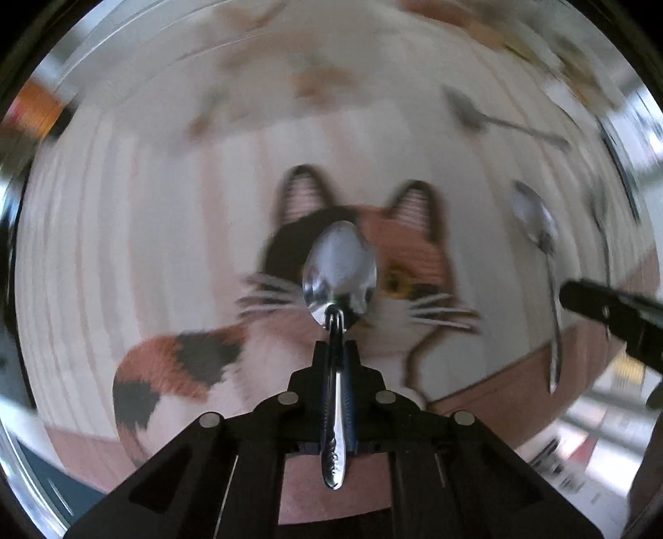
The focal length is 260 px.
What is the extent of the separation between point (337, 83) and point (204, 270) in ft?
0.539

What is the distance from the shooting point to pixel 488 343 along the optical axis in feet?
0.458

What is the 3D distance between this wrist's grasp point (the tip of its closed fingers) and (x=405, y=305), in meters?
0.046

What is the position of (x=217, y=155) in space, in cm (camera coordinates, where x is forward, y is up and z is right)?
(14.3, 8.5, -7.9)

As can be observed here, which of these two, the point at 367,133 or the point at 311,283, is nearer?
the point at 311,283

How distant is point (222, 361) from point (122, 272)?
103 millimetres

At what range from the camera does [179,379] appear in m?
0.133

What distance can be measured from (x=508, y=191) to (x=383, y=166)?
0.320 ft

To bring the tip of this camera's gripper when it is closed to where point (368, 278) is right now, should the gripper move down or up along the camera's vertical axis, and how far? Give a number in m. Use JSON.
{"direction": "up", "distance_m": 0.036}

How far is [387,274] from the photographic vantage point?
0.140 metres

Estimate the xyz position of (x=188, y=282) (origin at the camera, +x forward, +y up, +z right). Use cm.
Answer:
(13.7, 0.0, -8.9)

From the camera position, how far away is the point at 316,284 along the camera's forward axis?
0.123 m

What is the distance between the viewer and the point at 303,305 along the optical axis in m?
0.138

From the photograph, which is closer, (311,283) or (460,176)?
(311,283)

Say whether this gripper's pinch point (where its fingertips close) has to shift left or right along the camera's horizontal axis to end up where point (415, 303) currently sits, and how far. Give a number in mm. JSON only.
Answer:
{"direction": "right", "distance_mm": 46}

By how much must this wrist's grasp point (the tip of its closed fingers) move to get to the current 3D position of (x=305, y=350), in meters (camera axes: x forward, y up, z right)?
(0.006, -0.003, -0.016)

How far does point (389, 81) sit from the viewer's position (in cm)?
15.0

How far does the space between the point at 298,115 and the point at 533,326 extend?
224mm

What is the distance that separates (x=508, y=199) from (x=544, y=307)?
86 millimetres

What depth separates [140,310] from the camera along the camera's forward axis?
0.442ft

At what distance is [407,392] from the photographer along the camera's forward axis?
13.6 centimetres

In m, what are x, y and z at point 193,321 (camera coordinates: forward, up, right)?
(0.136, -0.024, -0.086)

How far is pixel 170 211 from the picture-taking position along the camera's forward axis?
13.9cm

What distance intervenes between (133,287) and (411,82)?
26.0 centimetres
